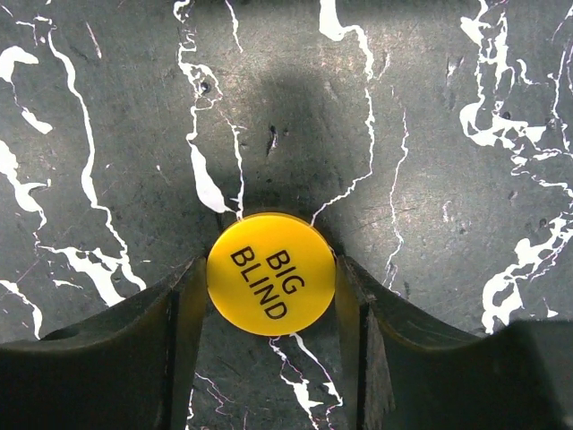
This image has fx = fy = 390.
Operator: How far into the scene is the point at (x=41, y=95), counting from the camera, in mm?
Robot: ~137 mm
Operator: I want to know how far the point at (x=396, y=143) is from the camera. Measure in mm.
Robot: ~139 mm
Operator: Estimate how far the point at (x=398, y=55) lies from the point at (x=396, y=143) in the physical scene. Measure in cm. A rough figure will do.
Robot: ~3 cm
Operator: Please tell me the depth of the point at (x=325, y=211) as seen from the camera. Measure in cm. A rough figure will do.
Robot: ~15 cm
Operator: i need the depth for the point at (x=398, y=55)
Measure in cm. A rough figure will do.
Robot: ~13 cm
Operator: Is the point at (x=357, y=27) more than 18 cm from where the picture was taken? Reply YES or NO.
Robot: NO
